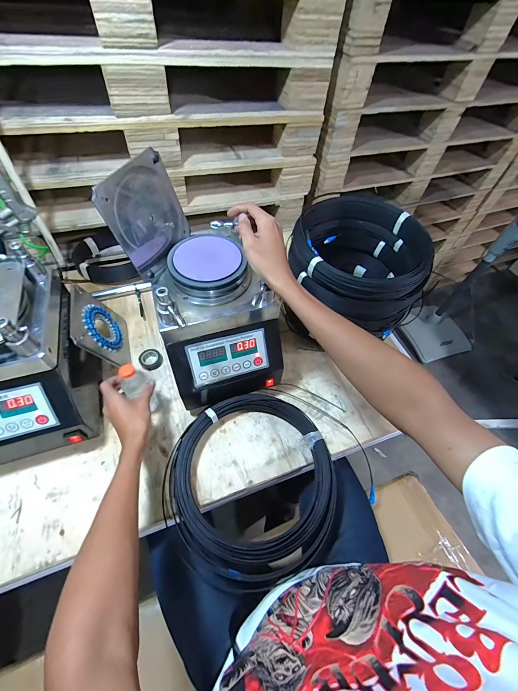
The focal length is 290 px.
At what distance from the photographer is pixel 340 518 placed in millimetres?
565

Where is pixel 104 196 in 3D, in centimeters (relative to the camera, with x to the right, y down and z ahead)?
(-22.7, -21.9, 41.9)

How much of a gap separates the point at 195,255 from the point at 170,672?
74.5 centimetres

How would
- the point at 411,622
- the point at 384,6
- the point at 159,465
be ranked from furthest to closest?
the point at 384,6 > the point at 159,465 > the point at 411,622

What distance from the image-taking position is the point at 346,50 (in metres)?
0.76

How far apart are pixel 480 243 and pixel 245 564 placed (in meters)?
2.10

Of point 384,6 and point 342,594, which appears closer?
point 342,594

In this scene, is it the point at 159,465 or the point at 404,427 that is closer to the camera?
the point at 404,427

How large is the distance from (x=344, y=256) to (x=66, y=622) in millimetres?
862

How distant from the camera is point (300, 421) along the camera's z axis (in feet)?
2.06

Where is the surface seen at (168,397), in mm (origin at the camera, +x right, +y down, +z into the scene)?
(-210, 120, 661)

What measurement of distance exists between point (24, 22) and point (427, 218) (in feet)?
5.42

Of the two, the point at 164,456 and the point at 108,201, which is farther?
the point at 164,456

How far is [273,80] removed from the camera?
0.85m

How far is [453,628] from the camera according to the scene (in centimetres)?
20.9

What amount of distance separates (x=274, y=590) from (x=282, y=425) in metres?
0.28

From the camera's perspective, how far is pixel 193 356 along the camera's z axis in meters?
0.54

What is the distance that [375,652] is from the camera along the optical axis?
0.819 feet

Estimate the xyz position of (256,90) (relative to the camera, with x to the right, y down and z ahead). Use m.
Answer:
(-0.009, -0.782, 0.873)

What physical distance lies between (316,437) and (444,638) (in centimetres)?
37.2

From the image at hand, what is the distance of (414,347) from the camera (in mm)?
1772

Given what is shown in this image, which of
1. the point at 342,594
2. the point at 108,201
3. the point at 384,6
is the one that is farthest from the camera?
the point at 384,6

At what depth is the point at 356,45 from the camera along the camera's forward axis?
0.74 metres
